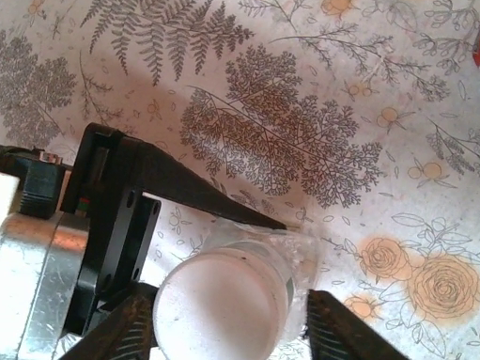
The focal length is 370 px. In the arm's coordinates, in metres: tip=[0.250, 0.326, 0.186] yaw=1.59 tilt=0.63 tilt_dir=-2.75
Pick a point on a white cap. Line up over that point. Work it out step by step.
White cap: pixel (221, 303)
Where the gripper would land: (238, 302)
Gap right in the image ≈ -0.005 m
Gap up in the image ≈ -0.001 m
Image right, in the arm's axes = (cos(yaw), sin(yaw)) = (cos(1.59), sin(1.59)) = (-0.019, 1.000)
Image up, in the arm's axes = (-sin(yaw), cos(yaw)) = (-1.000, -0.019)
Move = gap right * image right + gap up * image up = -0.005 * (-0.019, 1.000) + (-0.001) * (-1.000, -0.019) = (0.001, -0.005) m
New position = tip + move = (0.250, 0.326) + (0.001, -0.005) = (0.251, 0.321) m
Length of the move = sqrt(0.001^2 + (-0.005)^2) = 0.005 m
Lined up to begin with (within 0.02 m)? 0.005 < 0.02, so yes
